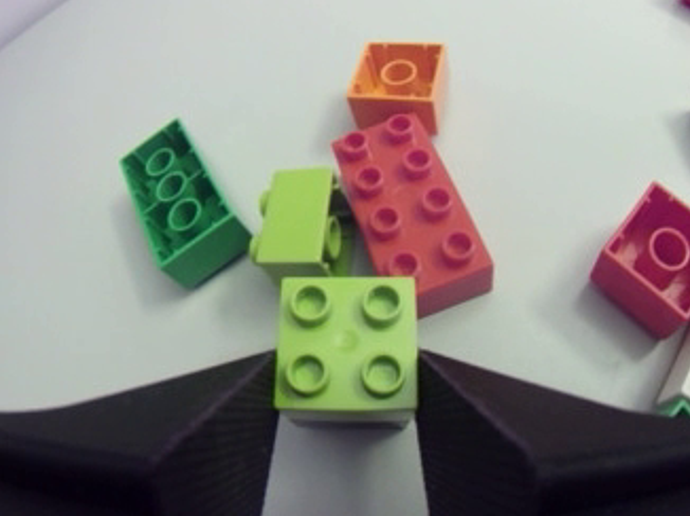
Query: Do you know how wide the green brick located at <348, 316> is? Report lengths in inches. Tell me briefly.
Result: 1.3 in or so.
